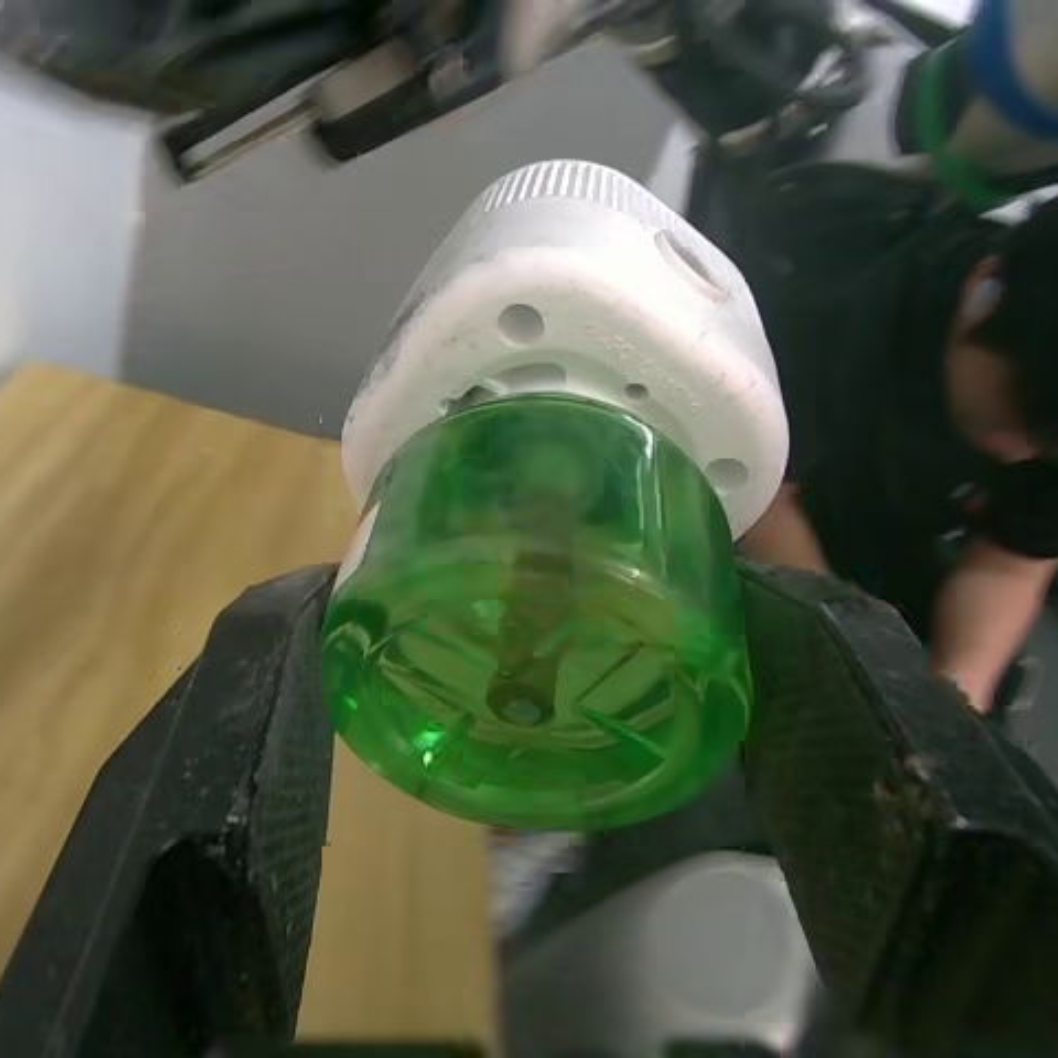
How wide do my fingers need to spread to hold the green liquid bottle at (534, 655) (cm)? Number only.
3.8
